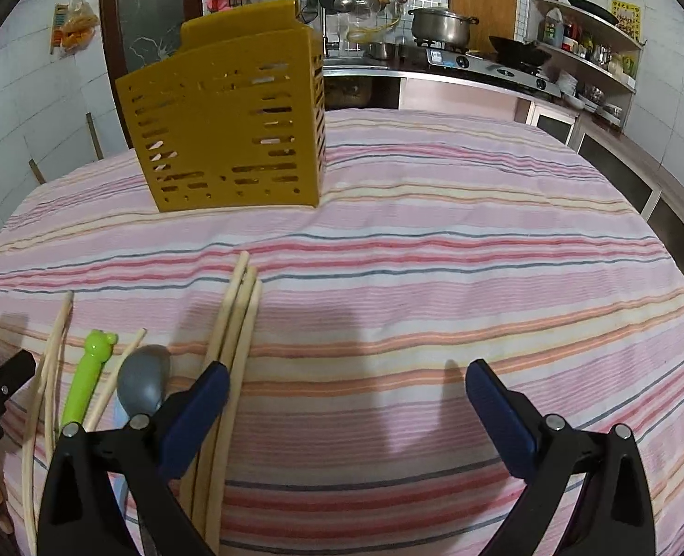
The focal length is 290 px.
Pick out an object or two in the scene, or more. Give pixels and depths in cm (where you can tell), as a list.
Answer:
- grey spoon (142, 381): 10.5 cm
- yellow holder (233, 135): 16.9 cm
- striped worktop (437, 261): 16.4 cm
- green-handled utensil (89, 377)

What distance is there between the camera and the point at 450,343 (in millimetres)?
129

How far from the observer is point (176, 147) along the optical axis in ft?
0.564

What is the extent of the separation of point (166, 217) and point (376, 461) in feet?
0.756

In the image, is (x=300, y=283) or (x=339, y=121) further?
(x=339, y=121)

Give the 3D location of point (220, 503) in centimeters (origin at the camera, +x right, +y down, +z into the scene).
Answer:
(-4.9, 9.0, 8.0)

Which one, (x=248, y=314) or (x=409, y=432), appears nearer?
(x=409, y=432)

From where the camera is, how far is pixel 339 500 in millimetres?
84

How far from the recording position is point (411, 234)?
179mm

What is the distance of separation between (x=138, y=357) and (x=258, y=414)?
0.068 m

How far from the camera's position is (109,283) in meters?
0.157

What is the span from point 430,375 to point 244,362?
0.086 metres

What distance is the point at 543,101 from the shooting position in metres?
0.799

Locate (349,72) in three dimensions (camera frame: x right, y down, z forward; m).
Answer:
(0.021, -0.652, 0.741)

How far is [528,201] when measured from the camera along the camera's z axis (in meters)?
0.210

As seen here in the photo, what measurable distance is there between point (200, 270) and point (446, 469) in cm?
16.8

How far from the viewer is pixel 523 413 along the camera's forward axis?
0.066 m

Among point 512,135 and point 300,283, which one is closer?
point 300,283
